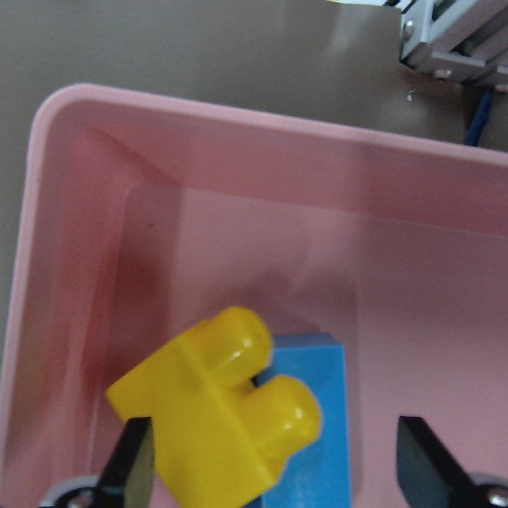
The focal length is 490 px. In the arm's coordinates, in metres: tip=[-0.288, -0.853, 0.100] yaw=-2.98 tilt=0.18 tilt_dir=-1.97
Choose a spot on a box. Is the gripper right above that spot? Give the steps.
Box: pixel (171, 211)
Going straight down, the gripper lands at: (274, 420)
Error right in the image ≈ -0.038 m
Error up in the image ≈ 0.083 m
Image right, in the arm's axes = (cos(yaw), sin(yaw)) = (cos(-2.98), sin(-2.98)) = (-0.987, -0.161)
Image up, in the arm's axes = (-sin(yaw), cos(yaw)) = (0.161, -0.987)
Move = error right × image right + error up × image up = -0.038 × (-0.987, -0.161) + 0.083 × (0.161, -0.987) = (0.051, -0.076) m
Target = tip + move = (-0.288, -0.853) + (0.051, -0.076) = (-0.237, -0.929) m
Length of the move = √(0.051² + (-0.076)²) = 0.092 m
Lined up (within 0.02 m)? 0.092 ≥ 0.02, so no
